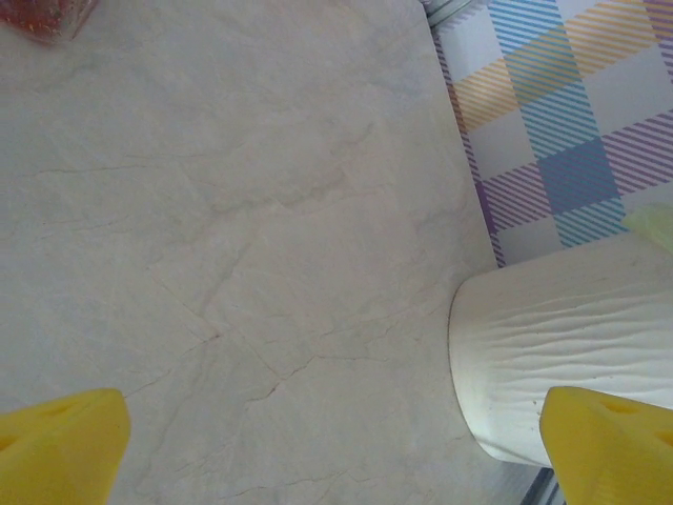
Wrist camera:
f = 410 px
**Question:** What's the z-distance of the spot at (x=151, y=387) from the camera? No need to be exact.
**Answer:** 0.22 m.

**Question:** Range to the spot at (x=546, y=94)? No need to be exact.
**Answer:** 0.61 m.

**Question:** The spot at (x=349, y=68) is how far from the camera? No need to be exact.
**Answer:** 0.44 m.

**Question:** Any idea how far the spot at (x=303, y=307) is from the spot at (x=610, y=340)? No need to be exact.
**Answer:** 0.25 m.

